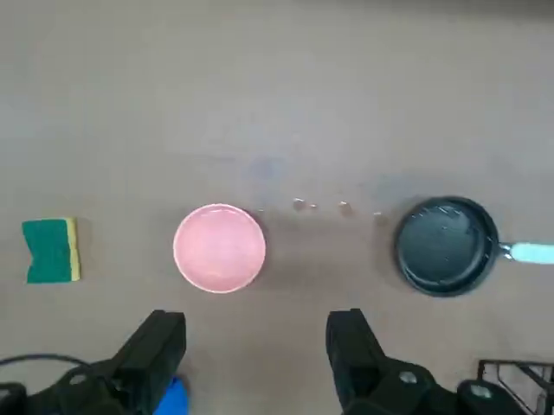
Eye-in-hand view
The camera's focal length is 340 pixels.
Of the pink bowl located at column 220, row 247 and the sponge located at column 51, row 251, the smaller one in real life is the sponge.
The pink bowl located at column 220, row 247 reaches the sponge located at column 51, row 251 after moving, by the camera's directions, 27.2 centimeters to the left, 0.6 centimeters down and 0.2 centimeters forward.
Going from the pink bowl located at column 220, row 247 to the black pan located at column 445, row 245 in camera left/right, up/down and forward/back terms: 36.8 centimeters to the right, 0.0 centimeters up and 2.0 centimeters forward.
